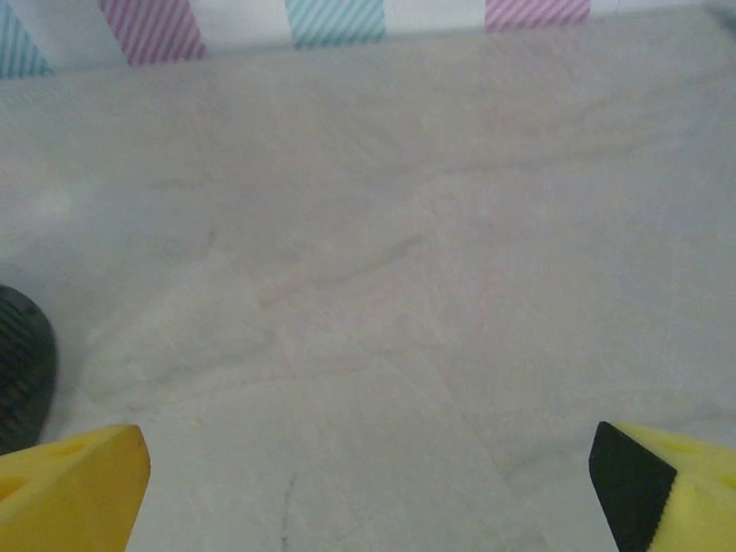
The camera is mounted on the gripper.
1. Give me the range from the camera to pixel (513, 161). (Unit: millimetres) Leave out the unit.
282
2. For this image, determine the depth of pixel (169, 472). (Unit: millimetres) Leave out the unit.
186
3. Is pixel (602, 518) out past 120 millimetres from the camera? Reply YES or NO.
YES
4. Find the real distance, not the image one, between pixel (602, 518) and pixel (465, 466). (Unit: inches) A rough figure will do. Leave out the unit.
2
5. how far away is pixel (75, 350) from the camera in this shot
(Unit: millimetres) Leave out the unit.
230
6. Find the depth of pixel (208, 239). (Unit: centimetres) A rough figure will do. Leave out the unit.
27
